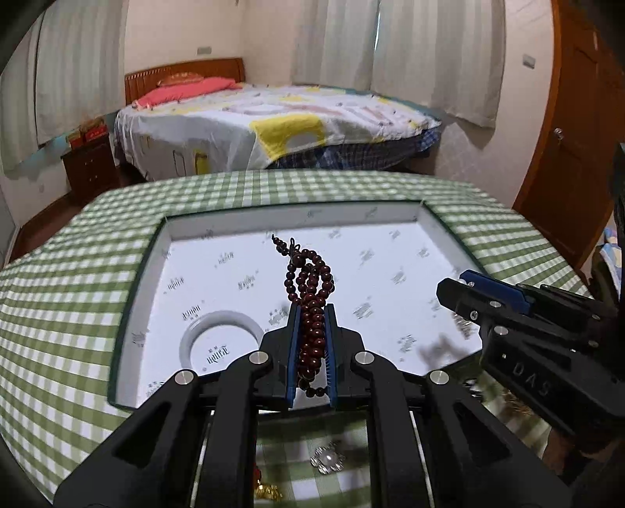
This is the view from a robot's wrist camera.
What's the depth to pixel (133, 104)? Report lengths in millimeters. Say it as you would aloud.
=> One thousand three hundred fourteen millimetres
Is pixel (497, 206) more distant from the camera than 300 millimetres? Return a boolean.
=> True
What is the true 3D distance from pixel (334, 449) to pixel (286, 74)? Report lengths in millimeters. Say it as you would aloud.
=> Two thousand five hundred forty-eight millimetres
